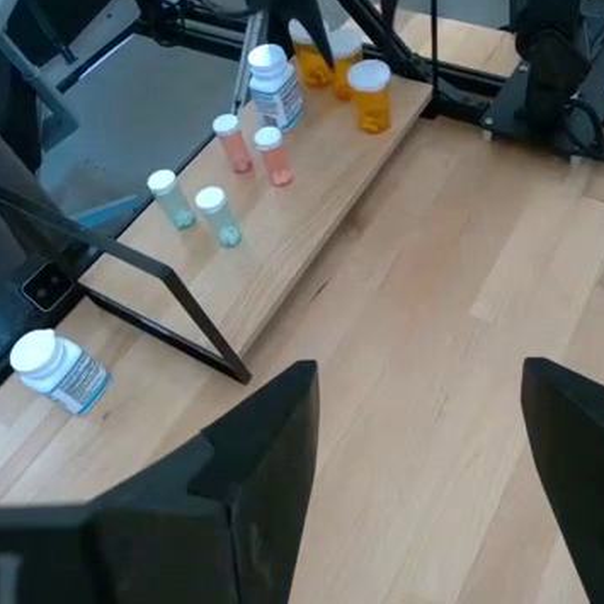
**Question:** If you stood in front of the camera facing into its lens, which hand would be on the side of the white bottle at x=65, y=375: right or left?
Options: left | right
**Answer:** right

**Question:** In OpenGL-style texture coordinates with v = 0 at the bottom of the image, which has the smaller v, the white bottle at x=65, y=375 or the cap at x=368, y=75?
Options: the cap | the white bottle
**Answer:** the white bottle

**Question:** Suppose the white bottle at x=65, y=375 got nudged directly toward the cap at x=368, y=75. Would it move to the right or left in the image?
Options: right | left
**Answer:** right

**Question:** Suppose the gripper picks items starting from the bottom of the frame and working up. Which of the white bottle at x=65, y=375 or the cap at x=368, y=75 does it pick second?
Options: the cap | the white bottle
**Answer:** the cap

